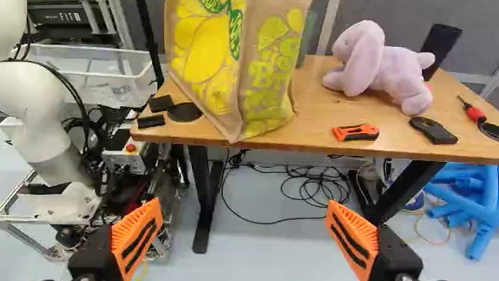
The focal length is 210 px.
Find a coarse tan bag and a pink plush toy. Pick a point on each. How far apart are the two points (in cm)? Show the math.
Coarse tan bag: at (236, 14), depth ≈ 44.8 cm
Pink plush toy: at (375, 66), depth ≈ 56.0 cm
Offset in the image plane ≈ 37.9 cm
Depth offset = 56.0 - 44.8 = 11.2 cm
Total distance = sqrt(offset in the image plane^2 + depth offset^2) = sqrt(37.9^2 + 11.2^2) = 39.5 cm
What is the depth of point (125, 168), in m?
0.72
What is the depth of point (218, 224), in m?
1.09
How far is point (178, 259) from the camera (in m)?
0.96
